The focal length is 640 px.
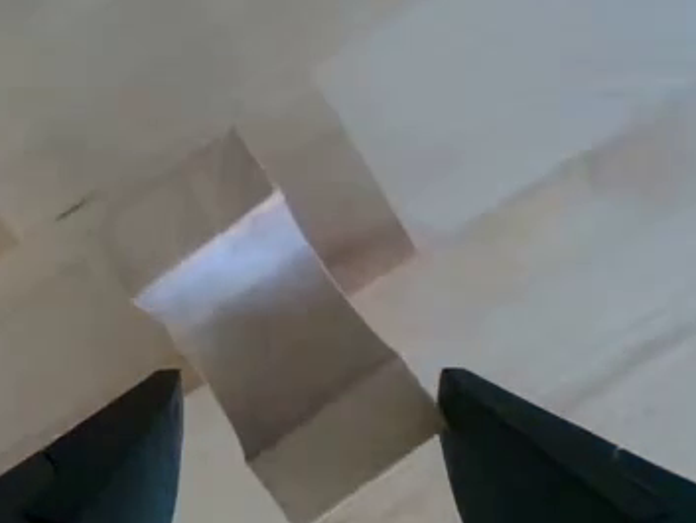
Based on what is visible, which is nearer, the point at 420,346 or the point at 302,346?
the point at 302,346

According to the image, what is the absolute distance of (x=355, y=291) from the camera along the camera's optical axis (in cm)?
13.2

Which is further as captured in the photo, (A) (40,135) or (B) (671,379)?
(B) (671,379)

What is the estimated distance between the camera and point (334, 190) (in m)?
0.131

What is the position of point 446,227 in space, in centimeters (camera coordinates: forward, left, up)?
(13.5, -2.0, 0.7)

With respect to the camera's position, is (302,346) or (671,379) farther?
(671,379)

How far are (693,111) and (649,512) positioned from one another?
106mm

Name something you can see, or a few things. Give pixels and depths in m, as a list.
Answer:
- plain light-wood arched block (284, 356): 0.105 m

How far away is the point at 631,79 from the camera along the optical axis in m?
0.142

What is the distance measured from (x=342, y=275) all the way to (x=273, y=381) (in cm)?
3.4

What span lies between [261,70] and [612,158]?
0.245 ft

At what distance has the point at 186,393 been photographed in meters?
0.126

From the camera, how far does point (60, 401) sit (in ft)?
0.399

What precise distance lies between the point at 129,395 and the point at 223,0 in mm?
82

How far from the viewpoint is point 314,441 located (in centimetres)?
10.2

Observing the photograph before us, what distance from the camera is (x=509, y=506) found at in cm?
8.4

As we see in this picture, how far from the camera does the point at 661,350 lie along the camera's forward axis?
14.3cm

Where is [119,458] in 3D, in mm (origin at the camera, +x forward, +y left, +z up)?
(68, 26, -22)
